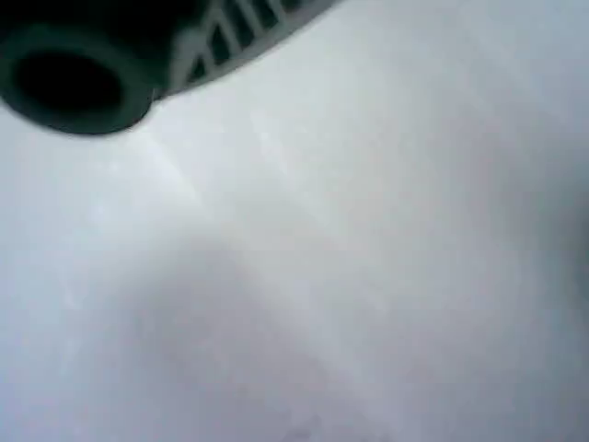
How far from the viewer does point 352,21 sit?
0.142 metres

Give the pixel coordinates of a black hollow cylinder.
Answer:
(68, 77)

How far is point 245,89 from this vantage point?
0.510 feet

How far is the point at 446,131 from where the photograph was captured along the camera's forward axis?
161 millimetres

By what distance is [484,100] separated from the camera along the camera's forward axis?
15.4 centimetres

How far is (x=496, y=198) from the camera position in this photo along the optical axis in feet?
0.572

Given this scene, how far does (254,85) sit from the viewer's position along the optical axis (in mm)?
154

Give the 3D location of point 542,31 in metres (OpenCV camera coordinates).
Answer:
(0.086, -0.062, 0.141)

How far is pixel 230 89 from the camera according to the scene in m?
0.156

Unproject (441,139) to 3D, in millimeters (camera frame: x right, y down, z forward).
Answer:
(59, -29, 162)

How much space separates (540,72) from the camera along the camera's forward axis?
0.148m

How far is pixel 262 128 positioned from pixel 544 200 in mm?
120
